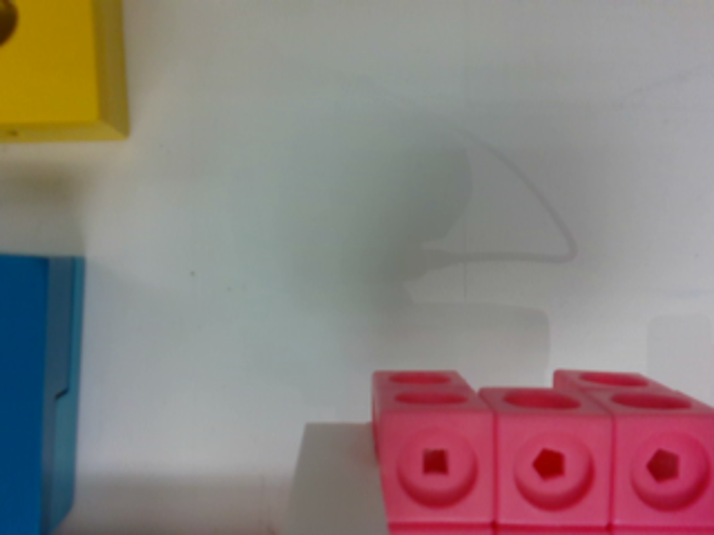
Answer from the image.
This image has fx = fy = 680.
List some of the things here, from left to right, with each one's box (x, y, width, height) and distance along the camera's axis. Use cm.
yellow plastic block: [0, 0, 129, 143], 16.0 cm
blue plastic block: [0, 256, 85, 279], 16.2 cm

